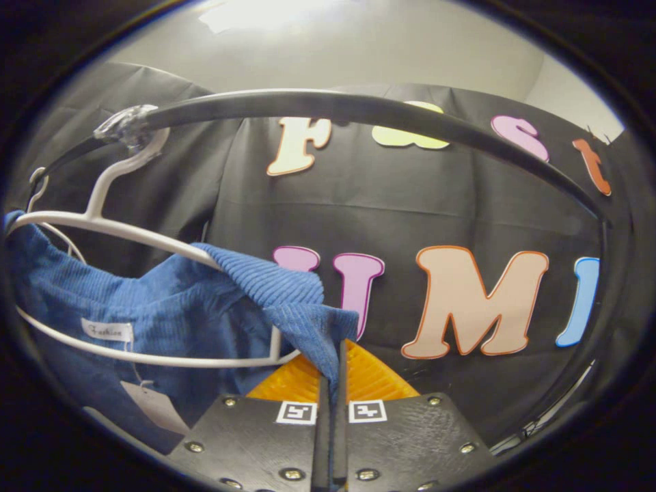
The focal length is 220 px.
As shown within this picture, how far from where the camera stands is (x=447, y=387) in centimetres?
37.0

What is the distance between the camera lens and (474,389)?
338mm

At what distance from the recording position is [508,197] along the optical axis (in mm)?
401

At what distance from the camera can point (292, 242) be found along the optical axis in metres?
0.611

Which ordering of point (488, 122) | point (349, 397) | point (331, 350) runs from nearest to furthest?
point (349, 397), point (331, 350), point (488, 122)

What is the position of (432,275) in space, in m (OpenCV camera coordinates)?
(0.224, 0.071, 0.422)

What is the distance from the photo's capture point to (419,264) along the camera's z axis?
0.434m

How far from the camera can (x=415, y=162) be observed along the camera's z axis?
51.1 cm

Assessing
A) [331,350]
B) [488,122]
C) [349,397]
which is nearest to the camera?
[349,397]

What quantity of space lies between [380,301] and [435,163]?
0.429 metres

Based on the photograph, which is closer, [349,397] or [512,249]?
[349,397]

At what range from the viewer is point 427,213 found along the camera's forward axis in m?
0.479

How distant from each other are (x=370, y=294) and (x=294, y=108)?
47.4 cm

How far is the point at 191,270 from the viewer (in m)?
0.131

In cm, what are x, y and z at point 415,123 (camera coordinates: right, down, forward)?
(4.3, -7.0, 8.6)

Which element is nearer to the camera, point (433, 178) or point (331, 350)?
point (331, 350)

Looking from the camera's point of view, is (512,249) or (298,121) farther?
(298,121)

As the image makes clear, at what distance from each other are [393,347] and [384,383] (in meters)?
0.438

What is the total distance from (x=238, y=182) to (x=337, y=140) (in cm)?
40.5

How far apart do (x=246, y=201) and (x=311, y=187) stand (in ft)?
0.852

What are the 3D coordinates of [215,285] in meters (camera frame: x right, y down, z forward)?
(-0.079, 0.031, 0.136)

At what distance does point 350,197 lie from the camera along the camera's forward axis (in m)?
0.566

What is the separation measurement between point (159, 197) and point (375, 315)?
788 millimetres
